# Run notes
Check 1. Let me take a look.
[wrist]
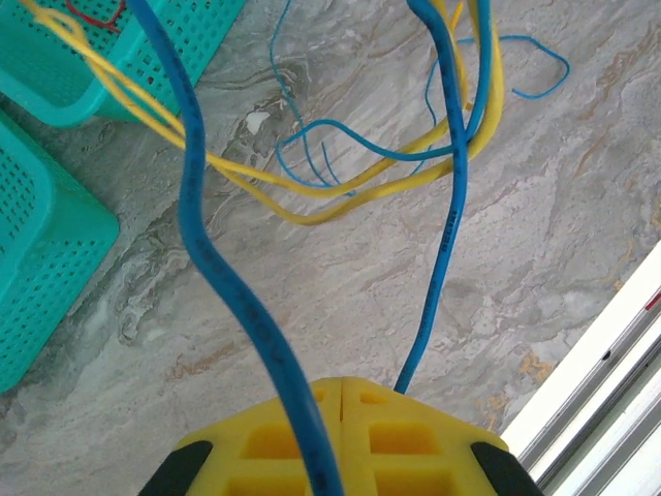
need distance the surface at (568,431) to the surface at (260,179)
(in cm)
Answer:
28.1 centimeters
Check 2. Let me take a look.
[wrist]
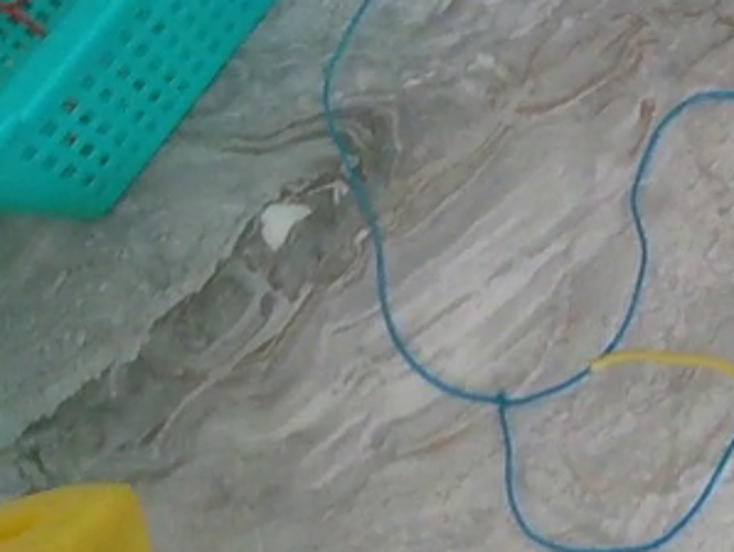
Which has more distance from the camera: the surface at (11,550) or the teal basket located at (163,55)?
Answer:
the teal basket located at (163,55)
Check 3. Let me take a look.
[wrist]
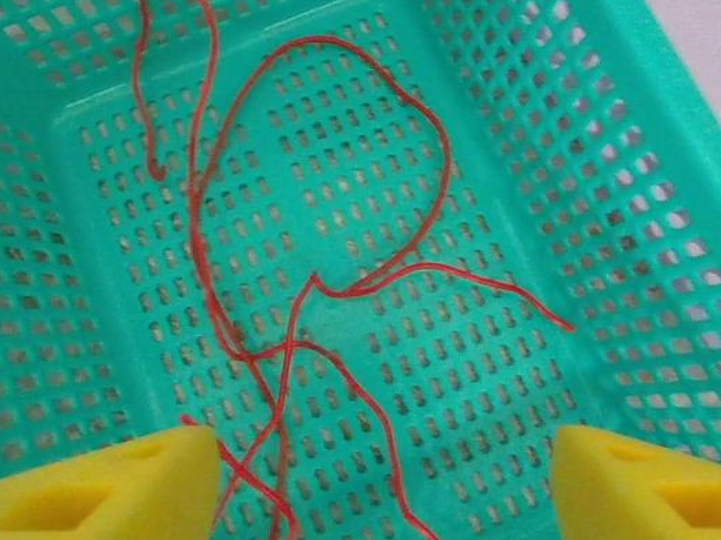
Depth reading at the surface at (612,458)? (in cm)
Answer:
7.6 centimeters
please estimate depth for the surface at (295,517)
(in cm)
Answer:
23.9 centimeters
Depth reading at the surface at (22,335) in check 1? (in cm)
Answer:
33.2 centimeters
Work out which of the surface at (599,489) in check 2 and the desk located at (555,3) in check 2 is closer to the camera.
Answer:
the surface at (599,489) in check 2
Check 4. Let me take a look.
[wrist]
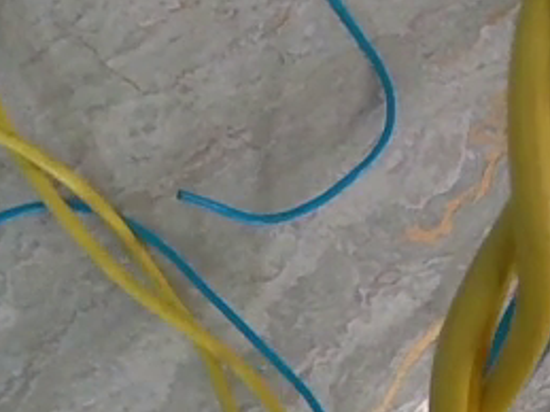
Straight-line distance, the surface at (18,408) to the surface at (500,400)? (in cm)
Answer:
12.9 centimeters
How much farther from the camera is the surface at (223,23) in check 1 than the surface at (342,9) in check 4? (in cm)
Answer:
16.0 centimeters
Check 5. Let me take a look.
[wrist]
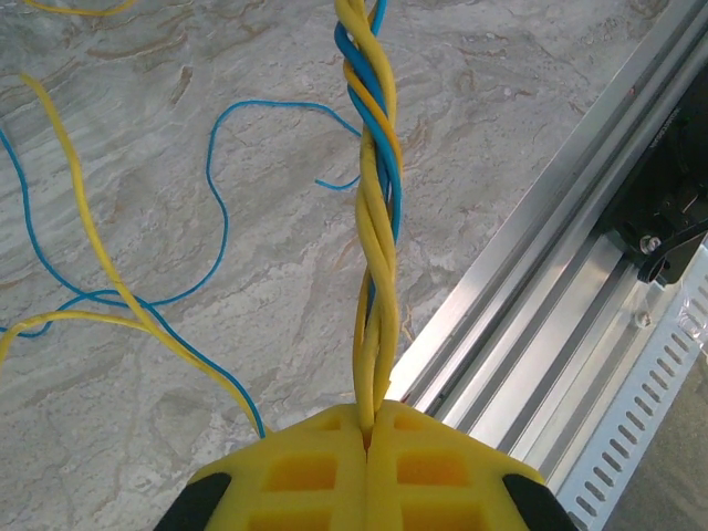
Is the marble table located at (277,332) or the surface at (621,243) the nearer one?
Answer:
the marble table located at (277,332)
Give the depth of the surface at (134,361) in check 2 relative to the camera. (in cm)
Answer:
40.7 centimeters
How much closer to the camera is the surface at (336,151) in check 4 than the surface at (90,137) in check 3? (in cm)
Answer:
8.6 centimeters
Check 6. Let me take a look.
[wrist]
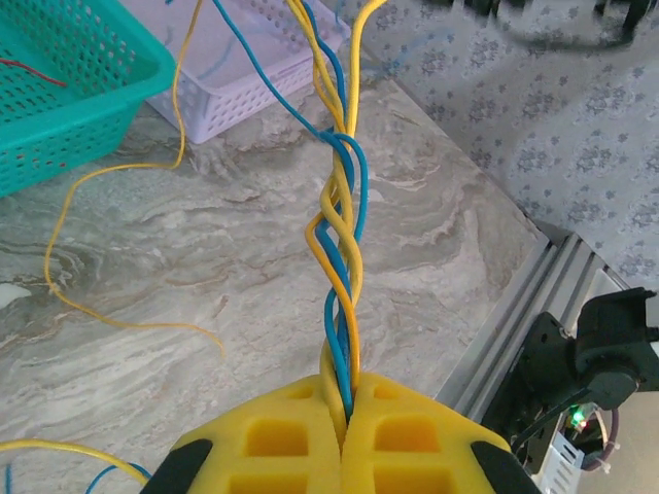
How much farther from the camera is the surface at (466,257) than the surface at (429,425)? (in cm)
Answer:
44.6 centimeters
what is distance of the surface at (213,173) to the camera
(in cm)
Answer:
41.1 centimeters
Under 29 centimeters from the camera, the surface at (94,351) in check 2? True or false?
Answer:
false
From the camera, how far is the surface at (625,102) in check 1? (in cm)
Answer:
26.4 centimeters
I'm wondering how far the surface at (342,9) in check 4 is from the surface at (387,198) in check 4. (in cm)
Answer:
4.2 centimeters
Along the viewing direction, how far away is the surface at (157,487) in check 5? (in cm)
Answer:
21.4 centimeters
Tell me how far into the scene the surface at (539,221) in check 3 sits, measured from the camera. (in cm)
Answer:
24.3 centimeters
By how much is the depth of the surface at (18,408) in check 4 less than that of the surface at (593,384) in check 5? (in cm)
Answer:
10.1 centimeters
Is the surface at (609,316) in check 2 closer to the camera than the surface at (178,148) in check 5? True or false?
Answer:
false
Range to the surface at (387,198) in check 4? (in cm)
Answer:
18.4 centimeters
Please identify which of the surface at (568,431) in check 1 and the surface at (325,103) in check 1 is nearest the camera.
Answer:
the surface at (568,431) in check 1
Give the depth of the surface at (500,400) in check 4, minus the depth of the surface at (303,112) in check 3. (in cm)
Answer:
-19.3 centimeters
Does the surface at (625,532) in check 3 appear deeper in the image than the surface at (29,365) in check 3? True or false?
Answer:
false
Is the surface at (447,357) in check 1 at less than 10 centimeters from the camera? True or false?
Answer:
false
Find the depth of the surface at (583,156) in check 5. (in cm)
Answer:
30.5 centimeters
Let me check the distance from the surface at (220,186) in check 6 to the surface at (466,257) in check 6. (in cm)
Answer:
31.2 centimeters
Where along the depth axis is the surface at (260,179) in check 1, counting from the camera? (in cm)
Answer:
32.7 centimeters
